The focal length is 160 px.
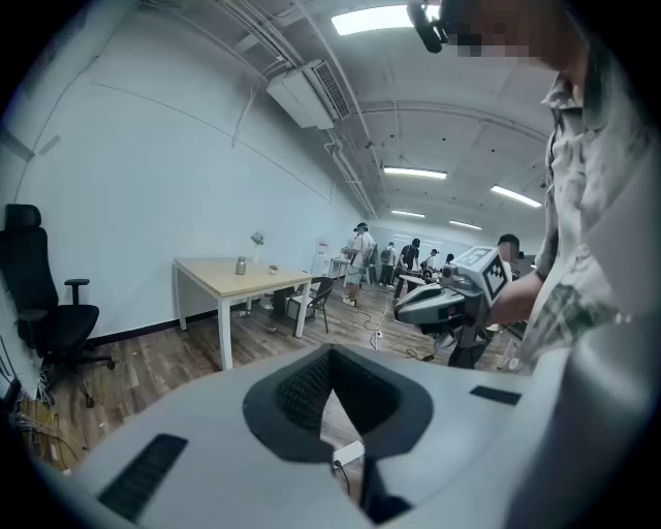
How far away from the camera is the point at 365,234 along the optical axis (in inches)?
121.21

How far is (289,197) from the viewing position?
8.626 feet

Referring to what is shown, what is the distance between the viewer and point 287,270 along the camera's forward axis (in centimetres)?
168.6

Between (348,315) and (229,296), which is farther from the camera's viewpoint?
(348,315)

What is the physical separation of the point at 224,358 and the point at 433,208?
308.16 inches

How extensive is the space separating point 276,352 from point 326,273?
2806 mm

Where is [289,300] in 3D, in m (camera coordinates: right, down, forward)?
(-0.576, 0.491, 2.116)

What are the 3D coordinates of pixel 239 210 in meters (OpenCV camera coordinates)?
(-1.186, -0.713, 1.787)

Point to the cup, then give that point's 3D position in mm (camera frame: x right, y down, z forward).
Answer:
(241, 266), at (-710, 6, 1137)

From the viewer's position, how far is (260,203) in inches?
82.04

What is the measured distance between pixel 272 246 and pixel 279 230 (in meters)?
0.310

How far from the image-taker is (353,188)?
442.9cm

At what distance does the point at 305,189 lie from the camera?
2.982 metres

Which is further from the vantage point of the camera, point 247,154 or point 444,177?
point 444,177

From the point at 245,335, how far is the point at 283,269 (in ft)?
2.935

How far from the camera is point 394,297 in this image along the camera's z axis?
14.844 feet

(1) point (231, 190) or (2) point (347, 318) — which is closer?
(1) point (231, 190)

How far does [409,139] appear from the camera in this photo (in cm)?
287.9
